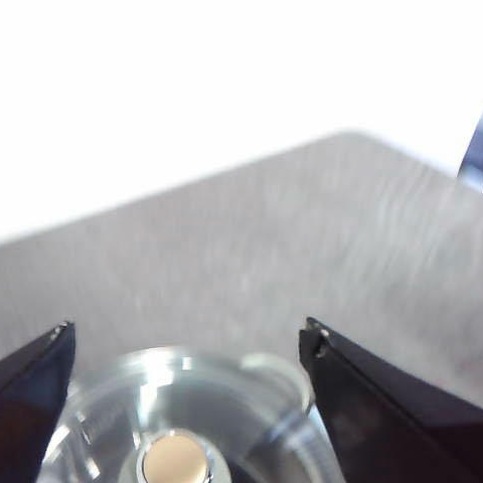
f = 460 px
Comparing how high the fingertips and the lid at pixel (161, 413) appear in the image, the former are higher.
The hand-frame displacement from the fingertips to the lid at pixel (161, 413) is 0.9 inches to the left, 7.7 inches down and 7.6 inches forward.
